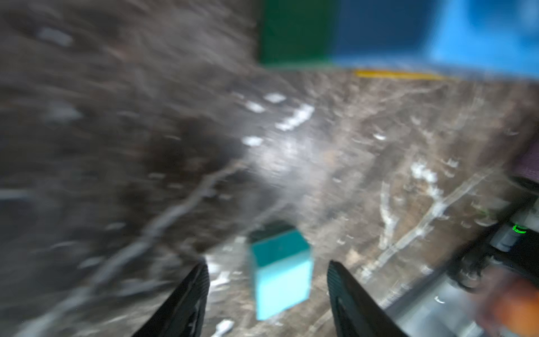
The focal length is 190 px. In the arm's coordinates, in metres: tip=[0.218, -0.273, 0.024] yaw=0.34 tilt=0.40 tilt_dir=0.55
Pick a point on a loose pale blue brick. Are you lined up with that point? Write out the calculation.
Loose pale blue brick: at (281, 274)
Where the gripper would land: (265, 270)
Gap right in the picture: about 0.006 m
Gap up in the picture: about 0.001 m
Picture right, in the arm's axes = (cos(yaw), sin(yaw)) = (cos(0.34), sin(0.34)) = (0.943, 0.333)
Picture up, in the arm's axes = (-sin(yaw), cos(yaw)) = (-0.333, 0.943)
Move = gap right * picture right + gap up * picture up = 0.006 * (0.943, 0.333) + 0.001 * (-0.333, 0.943) = (0.005, 0.003) m
Target = tip + move = (0.218, -0.273) + (0.005, 0.003) = (0.223, -0.270) m
Length of the move = sqrt(0.005^2 + 0.003^2) = 0.006 m
Lined up (within 0.02 m)? 0.006 < 0.02, so yes
